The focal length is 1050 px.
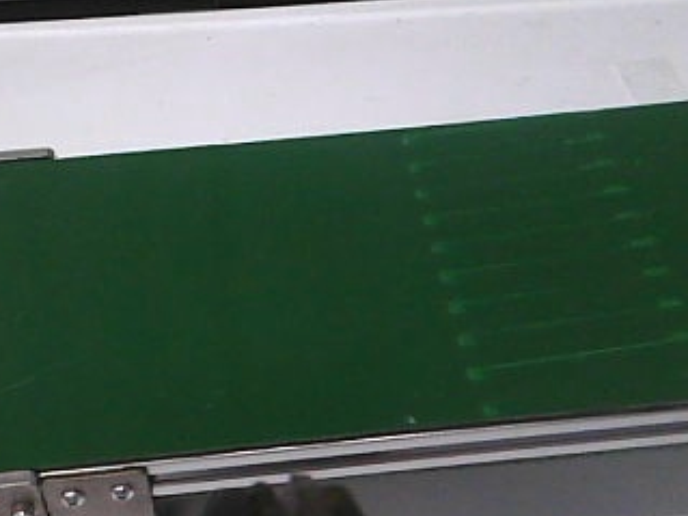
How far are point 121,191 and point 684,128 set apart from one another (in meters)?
0.228

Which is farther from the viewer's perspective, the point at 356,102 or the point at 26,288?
the point at 356,102

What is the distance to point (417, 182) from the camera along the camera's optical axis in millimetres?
420

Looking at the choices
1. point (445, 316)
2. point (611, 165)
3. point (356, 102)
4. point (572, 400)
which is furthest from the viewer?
point (356, 102)

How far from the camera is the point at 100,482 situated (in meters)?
0.327

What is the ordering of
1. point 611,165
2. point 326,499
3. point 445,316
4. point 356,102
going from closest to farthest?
point 326,499
point 445,316
point 611,165
point 356,102

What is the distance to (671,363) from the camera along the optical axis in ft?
1.176

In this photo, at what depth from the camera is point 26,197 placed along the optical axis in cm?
41.0

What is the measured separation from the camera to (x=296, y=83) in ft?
1.896

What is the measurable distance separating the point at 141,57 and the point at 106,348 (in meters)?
0.276

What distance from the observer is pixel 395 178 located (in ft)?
1.381

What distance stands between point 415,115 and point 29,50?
0.220 metres

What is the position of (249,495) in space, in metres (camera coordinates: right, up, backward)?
(-0.011, -0.028, -0.122)

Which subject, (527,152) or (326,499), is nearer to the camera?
(326,499)

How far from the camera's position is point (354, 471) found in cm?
34.5

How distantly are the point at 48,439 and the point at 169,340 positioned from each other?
54 millimetres

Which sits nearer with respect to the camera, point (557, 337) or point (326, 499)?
point (326, 499)

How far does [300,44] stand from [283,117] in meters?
0.065

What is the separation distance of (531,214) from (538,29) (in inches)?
9.42

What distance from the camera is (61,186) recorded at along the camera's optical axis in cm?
41.5

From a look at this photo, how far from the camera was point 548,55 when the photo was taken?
598mm

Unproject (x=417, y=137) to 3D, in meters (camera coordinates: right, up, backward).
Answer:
(0.030, 0.049, -0.438)

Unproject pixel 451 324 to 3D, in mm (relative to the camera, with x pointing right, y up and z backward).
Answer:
(37, -23, -368)
